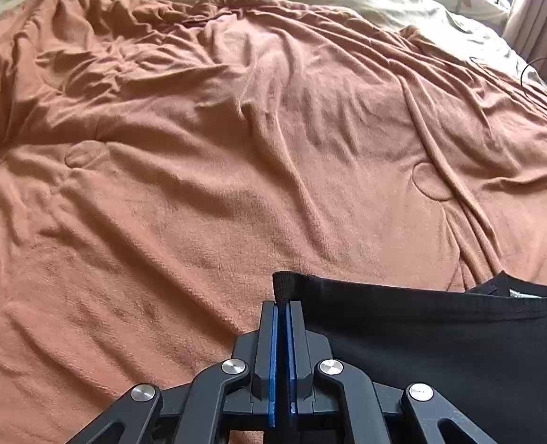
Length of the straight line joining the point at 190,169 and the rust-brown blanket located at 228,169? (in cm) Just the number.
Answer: 3.4
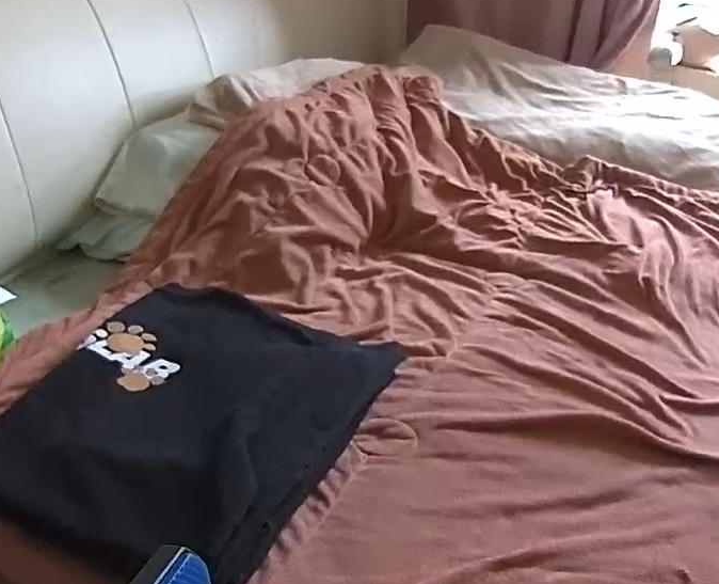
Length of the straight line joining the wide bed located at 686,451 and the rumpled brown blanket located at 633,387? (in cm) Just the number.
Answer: 10.9
